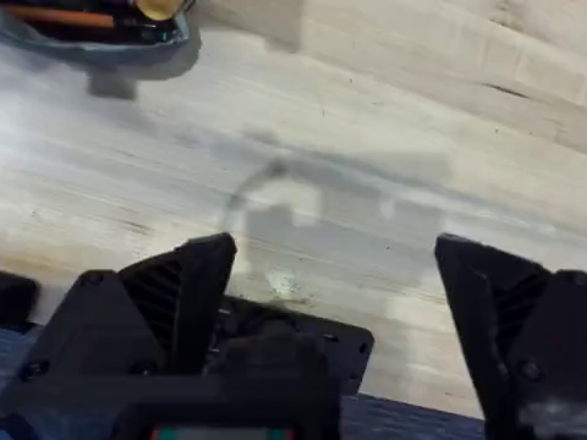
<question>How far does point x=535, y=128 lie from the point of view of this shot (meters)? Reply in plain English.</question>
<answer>By my estimate, point x=535, y=128 is 0.443 metres from the camera.</answer>
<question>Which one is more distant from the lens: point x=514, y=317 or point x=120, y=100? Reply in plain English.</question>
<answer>From the camera's viewpoint, the farther of point x=514, y=317 and point x=120, y=100 is point x=120, y=100.</answer>
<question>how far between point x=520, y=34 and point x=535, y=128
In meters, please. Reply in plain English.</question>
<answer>Point x=520, y=34 and point x=535, y=128 are 0.096 metres apart.</answer>
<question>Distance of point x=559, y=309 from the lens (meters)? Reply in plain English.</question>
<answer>By my estimate, point x=559, y=309 is 0.123 metres from the camera.</answer>
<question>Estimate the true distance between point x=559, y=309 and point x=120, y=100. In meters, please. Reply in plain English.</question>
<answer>Point x=559, y=309 and point x=120, y=100 sit about 0.397 metres from each other.</answer>
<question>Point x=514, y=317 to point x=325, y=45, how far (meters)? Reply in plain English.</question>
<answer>The real-world distance between point x=514, y=317 and point x=325, y=45 is approximately 0.350 metres.</answer>
